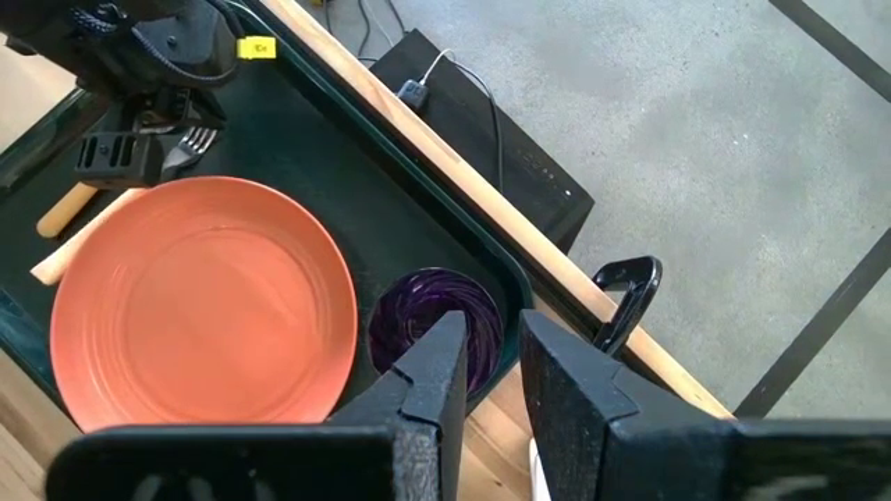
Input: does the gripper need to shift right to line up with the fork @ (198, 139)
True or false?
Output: false
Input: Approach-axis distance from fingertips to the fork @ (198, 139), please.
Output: 13.0 inches
